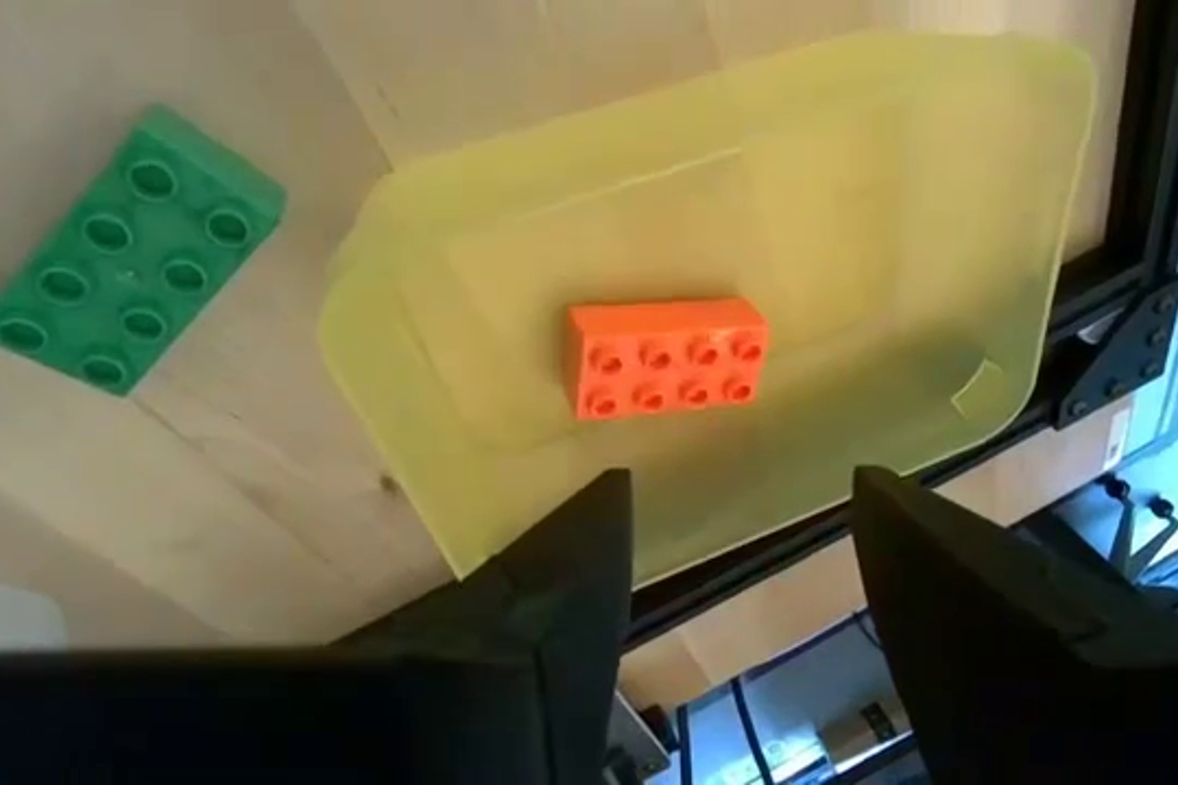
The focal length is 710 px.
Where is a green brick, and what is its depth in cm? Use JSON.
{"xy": [125, 278], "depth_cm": 16.0}
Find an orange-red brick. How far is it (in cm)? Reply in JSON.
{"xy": [670, 356], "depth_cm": 22.3}
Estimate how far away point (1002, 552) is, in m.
0.075
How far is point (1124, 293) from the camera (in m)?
0.299
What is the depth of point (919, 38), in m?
0.208
